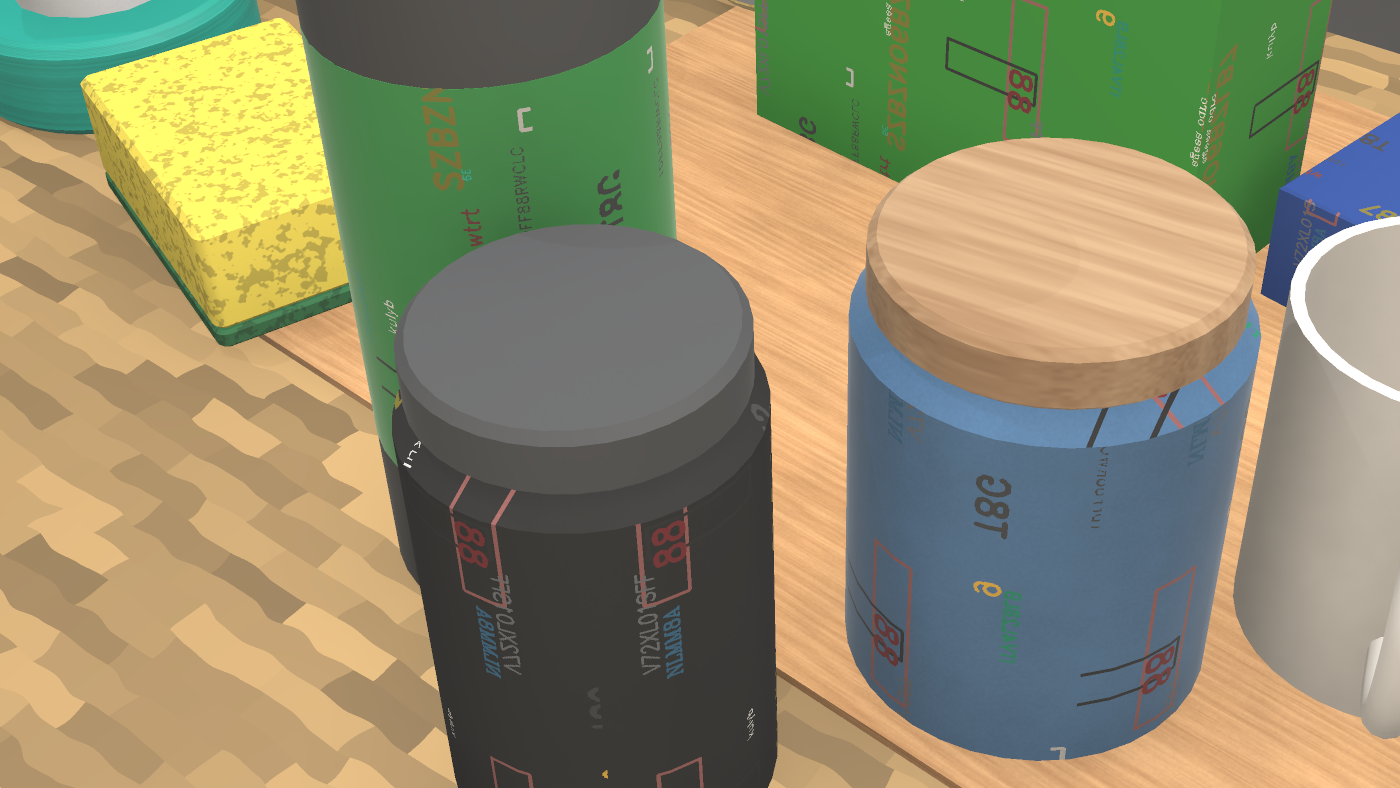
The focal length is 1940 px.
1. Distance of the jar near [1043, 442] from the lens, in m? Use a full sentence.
From the look of it, the jar near [1043, 442] is 0.370m from the camera.
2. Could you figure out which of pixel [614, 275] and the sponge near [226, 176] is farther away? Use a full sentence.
Of the pair pixel [614, 275] and the sponge near [226, 176], the one farther out is the sponge near [226, 176].
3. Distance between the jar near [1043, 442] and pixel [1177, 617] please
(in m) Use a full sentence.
The real-world distance between the jar near [1043, 442] and pixel [1177, 617] is approximately 0.067m.
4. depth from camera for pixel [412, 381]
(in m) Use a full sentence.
Relative to the camera, pixel [412, 381] sits at a depth of 0.352m.
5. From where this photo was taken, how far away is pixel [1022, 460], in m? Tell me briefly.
Pixel [1022, 460] has a depth from the camera of 0.373m.
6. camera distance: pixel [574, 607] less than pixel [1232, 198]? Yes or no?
yes
